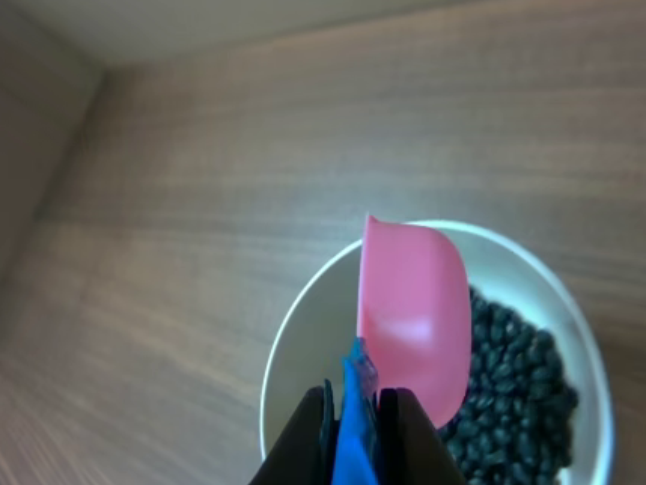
how about point (476,377), is it farther than 0.1 m from the camera
(1) Yes
(2) No
Answer: 1
how about point (491,470), is it farther than 0.12 m from the camera
(1) Yes
(2) No
Answer: 1
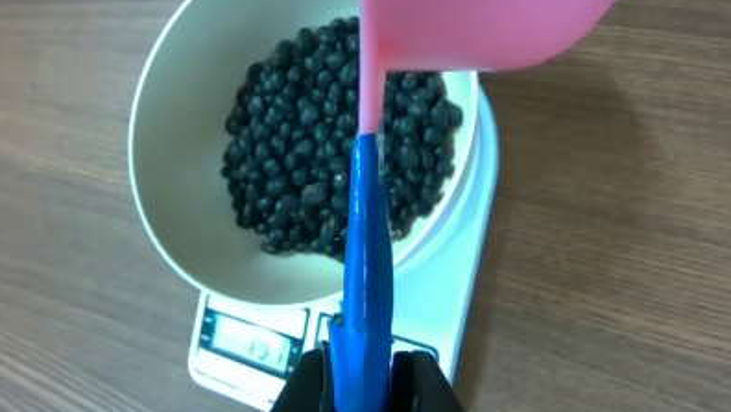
how about point (704,222), is it farther than 0.5 m from the camera
(1) Yes
(2) No
Answer: 2
how about point (263,372), is it farther than 0.14 m from the camera
(1) No
(2) Yes
Answer: 2
